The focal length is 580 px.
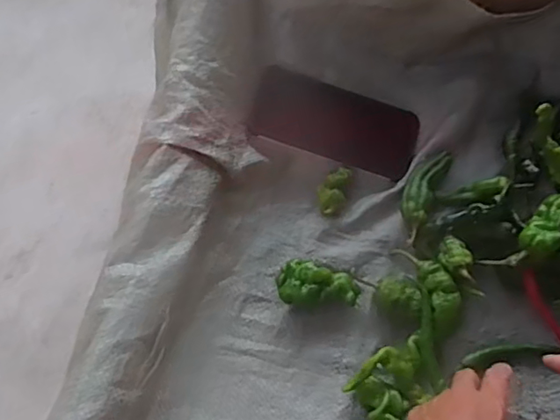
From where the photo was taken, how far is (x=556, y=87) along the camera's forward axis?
2.049 ft

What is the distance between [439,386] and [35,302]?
76.1 centimetres

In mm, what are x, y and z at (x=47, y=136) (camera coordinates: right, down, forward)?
(-483, -150, 1203)

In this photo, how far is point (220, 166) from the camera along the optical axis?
0.552m

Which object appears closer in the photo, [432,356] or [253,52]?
[432,356]

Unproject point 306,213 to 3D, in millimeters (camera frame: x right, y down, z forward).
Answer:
(26, 4, 591)

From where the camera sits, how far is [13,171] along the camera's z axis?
1164 millimetres

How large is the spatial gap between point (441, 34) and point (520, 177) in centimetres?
16.3

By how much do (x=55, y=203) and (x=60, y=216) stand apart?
3.3 cm

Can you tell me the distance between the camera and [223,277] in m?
0.553

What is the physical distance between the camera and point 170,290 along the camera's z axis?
49.8 cm

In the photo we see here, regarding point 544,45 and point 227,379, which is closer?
point 227,379

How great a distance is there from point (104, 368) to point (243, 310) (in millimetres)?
141

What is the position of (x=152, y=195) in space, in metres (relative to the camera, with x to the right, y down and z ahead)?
(-0.113, -0.012, 0.510)

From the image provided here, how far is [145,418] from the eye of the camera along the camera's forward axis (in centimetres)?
47.1

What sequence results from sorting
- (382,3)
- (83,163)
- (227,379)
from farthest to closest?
1. (83,163)
2. (382,3)
3. (227,379)

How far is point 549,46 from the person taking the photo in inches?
24.01

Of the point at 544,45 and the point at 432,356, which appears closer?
the point at 432,356

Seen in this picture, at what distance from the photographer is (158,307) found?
1.597 ft

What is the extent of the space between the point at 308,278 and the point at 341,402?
0.114 metres

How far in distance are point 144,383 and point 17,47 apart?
1.117m

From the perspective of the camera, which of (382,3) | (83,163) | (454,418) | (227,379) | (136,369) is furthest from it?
(83,163)

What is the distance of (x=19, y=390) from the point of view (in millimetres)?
928
